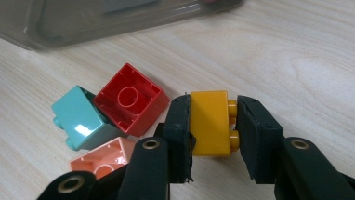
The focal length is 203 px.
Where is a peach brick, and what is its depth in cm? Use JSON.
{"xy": [100, 158], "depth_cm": 11.2}
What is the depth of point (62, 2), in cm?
18.2
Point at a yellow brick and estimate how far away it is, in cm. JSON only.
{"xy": [209, 122], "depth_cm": 9.2}
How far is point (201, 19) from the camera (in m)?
0.16
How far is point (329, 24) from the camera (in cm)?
14.0
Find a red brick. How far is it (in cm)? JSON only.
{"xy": [130, 99], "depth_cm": 12.2}
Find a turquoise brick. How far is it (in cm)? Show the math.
Pixel: (79, 117)
Edges: (63, 97), (99, 144)
Size in the image = √((99 - 63)² + (144 - 97)²) = 59 px
Physical size ≈ 3.4 cm
Distance = focal length · physical size / size in the image = 203 · 3.4 / 59 = 11.7 cm
